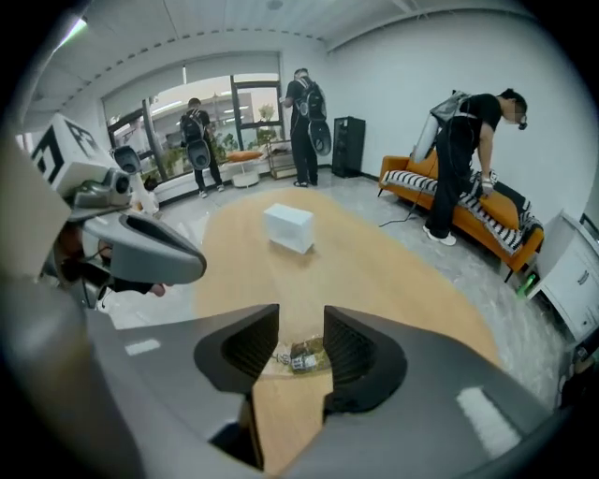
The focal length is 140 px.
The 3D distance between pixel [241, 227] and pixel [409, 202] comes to 193 centimeters.
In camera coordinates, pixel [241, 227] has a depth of 41 centimeters.
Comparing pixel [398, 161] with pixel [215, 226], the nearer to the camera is pixel [215, 226].
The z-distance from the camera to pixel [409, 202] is 152 centimeters.
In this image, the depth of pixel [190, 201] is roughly 192 centimeters.
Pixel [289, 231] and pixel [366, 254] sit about 17 centimeters from each other.
